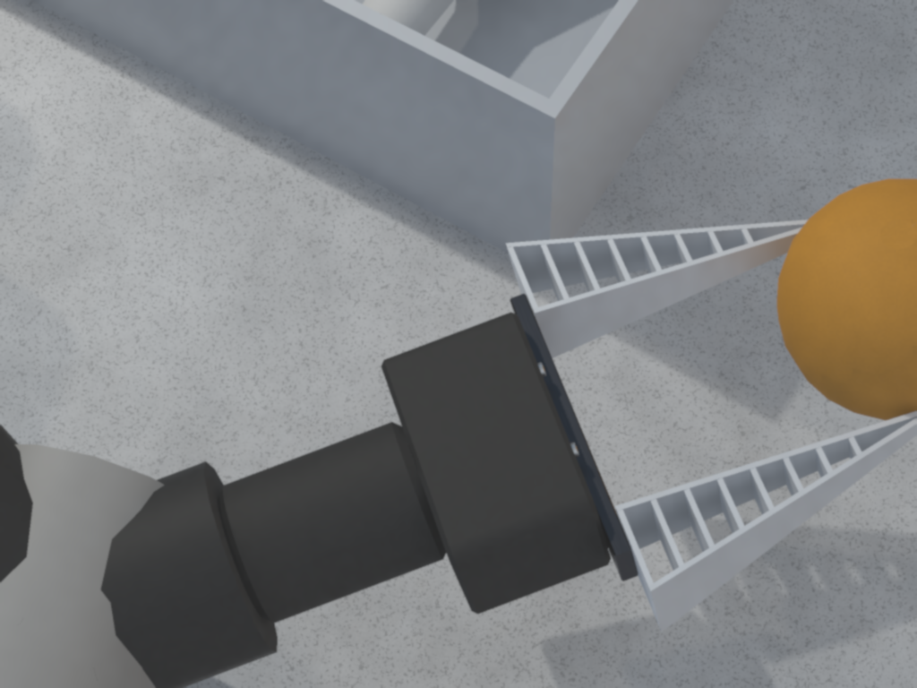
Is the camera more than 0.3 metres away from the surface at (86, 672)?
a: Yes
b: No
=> a
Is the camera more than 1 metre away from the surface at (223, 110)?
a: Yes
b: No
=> b
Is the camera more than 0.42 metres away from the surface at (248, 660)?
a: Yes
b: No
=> a
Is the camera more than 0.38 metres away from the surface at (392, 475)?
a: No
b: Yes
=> b
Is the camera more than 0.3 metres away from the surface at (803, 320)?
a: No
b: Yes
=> b
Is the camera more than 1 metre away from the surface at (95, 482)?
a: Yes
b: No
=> b
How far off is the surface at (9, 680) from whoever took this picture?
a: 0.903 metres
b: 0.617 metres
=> b
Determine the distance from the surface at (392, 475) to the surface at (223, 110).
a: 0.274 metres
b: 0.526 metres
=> a
